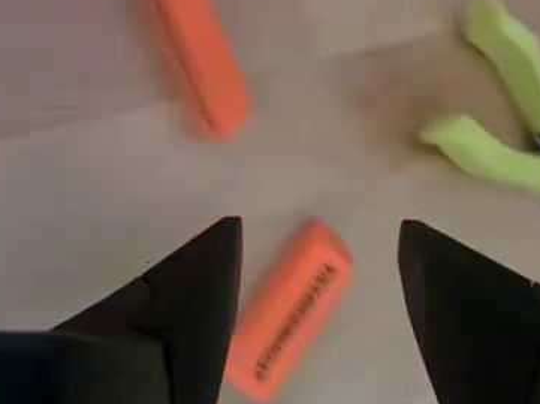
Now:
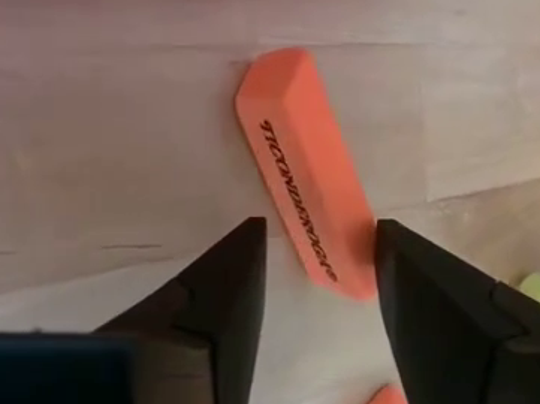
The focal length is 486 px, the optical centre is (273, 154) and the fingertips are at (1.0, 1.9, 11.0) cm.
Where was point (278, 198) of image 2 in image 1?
[171, 63]
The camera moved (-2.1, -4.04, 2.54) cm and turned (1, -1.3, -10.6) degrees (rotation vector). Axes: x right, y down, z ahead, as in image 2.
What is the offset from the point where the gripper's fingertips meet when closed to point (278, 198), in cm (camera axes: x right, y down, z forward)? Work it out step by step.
In image 1: (171, 63)
Lens distortion: small
With the camera's turn undone = (171, 63) rotated by (-1, 1.3, 10.6) degrees = (200, 56)
Disparity in y = 56 − 198 = -142 px
Pixels from centre = 56 − 154 = -98 px
Depth = (focal length × move down − pixels from centre × move ahead) / disparity = (486 × (-4.04) − (-98) × 2.54) / (-142) = (-1963.44 − (-248.92)) / (-142) = -1714.52 / (-142) = 12.1 cm
Right of the camera = (x − centre x) × depth / focal length = (278 − 273) × 12.1 / 486 = 0.1 cm
Down from the camera = (y − centre y) × depth / focal length = (198 − 154) × 12.1 / 486 = 1.1 cm
From the fingertips = (right, down, depth) − fingertips = (0.1, 1.1, 12.1) − (1.0, 1.9, 11.0) = (-0.9, -0.8, 1.1) cm
Would the fingertips close on that exact spot? maybe
